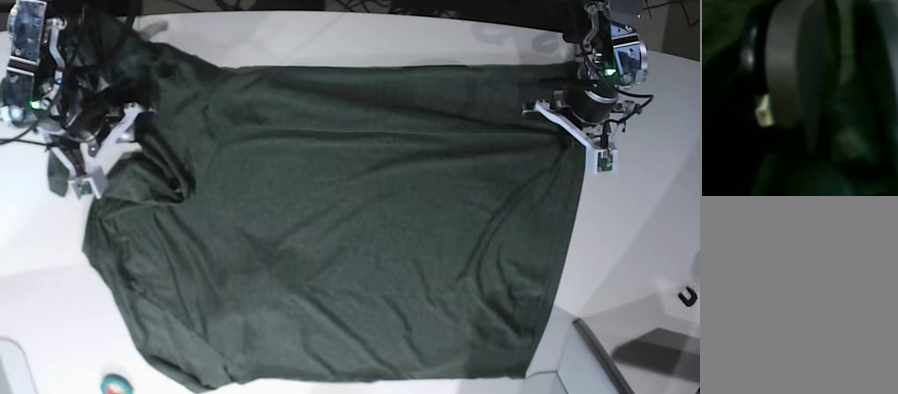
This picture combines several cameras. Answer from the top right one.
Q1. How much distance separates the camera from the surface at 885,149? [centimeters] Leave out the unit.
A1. 13.9

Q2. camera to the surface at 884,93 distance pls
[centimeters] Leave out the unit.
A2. 13.1

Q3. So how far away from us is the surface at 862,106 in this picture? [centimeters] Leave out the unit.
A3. 13.3

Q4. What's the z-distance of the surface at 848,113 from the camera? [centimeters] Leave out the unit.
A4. 13.4

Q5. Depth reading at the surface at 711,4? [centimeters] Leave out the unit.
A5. 13.3

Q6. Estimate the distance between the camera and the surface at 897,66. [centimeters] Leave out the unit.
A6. 13.0

